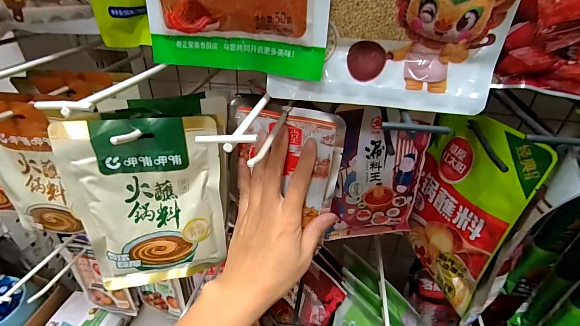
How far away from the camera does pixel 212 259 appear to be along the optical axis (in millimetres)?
324

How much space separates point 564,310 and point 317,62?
1.064 feet

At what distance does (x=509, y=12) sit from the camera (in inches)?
7.07

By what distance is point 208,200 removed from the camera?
0.296 metres

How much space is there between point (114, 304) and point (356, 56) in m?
0.622

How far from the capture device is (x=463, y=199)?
302 mm

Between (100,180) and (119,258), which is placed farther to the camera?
(119,258)

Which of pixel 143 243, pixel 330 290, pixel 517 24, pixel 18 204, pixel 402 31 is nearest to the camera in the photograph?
pixel 402 31

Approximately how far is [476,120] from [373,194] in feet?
0.435

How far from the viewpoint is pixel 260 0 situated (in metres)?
0.183

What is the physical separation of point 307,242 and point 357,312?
20.6cm

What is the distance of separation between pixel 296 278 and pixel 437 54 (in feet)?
0.742

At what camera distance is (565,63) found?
0.772ft

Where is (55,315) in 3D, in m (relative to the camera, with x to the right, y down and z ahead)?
(-0.484, 0.314, 0.608)

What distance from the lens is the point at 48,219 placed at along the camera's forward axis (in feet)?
1.076

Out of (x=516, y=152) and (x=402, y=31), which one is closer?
(x=402, y=31)

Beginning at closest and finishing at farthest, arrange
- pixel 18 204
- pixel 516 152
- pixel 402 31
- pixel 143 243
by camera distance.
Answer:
pixel 402 31 → pixel 516 152 → pixel 143 243 → pixel 18 204

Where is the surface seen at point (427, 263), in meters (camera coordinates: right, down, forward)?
(0.166, 0.121, 0.355)

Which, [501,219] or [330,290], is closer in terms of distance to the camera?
[501,219]

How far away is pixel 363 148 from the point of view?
340mm

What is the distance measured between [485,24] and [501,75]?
10.0 centimetres

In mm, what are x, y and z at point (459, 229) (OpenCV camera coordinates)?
(178, 70, 309)

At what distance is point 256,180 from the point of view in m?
0.313
